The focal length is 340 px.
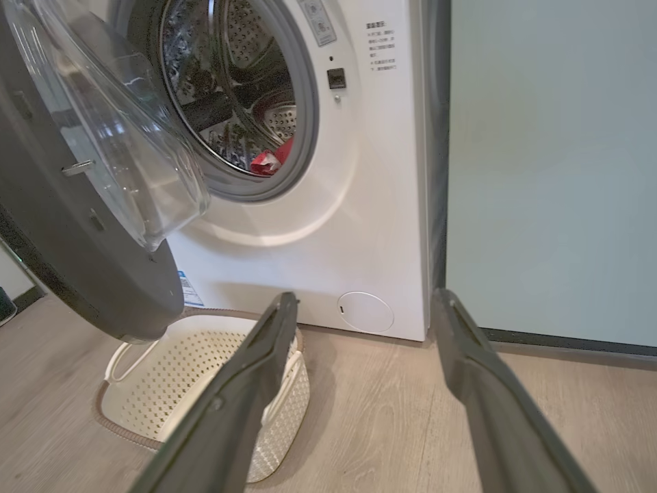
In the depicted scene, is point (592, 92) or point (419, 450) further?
point (419, 450)

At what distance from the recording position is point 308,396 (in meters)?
0.59

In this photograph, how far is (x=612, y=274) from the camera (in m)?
0.41

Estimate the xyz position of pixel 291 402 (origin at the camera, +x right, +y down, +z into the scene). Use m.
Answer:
(-0.053, 0.231, 0.497)

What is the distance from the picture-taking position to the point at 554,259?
1.417ft

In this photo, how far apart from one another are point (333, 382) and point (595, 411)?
1.430ft

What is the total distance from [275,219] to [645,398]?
68.3 centimetres

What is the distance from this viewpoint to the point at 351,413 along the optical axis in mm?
560

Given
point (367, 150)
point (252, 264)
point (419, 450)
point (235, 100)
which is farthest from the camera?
point (235, 100)

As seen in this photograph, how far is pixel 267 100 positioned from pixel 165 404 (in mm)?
673

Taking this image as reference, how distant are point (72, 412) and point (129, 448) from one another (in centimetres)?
20.3

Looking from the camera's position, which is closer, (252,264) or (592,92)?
(592,92)

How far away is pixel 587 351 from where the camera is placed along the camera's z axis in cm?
56.1

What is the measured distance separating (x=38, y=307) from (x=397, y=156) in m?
1.22

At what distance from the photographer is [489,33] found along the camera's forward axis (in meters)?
0.32

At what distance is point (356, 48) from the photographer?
0.37 m

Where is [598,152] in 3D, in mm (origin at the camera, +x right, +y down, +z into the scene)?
(302, -106, 340)

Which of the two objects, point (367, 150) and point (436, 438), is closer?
point (367, 150)

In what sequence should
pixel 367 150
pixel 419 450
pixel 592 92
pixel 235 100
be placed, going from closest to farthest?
pixel 592 92 < pixel 367 150 < pixel 419 450 < pixel 235 100

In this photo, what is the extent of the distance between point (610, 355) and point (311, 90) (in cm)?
67.5

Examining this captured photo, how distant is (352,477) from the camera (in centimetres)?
47.9

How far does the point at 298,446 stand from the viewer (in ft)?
1.75

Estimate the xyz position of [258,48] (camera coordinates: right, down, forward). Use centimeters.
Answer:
(-15.2, -43.0, 73.6)
